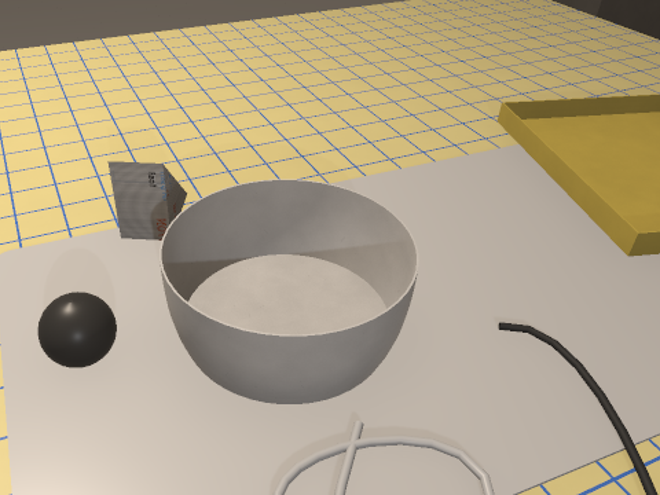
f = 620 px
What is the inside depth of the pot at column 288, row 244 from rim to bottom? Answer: 6.4 cm
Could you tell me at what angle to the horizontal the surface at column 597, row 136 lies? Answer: 0 deg
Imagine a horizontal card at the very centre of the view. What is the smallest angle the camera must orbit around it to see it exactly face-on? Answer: 53 deg
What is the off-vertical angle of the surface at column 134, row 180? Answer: 0 deg
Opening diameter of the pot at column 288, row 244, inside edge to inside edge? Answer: 16.3 cm
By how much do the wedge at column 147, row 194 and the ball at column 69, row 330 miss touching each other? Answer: 10.9 cm
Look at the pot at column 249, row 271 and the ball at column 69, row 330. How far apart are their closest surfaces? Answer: 3.5 cm
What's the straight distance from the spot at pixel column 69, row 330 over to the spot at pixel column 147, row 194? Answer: 15.2 cm
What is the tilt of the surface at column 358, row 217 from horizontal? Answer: 87 deg
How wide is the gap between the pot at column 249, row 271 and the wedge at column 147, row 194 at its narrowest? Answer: 5.4 cm
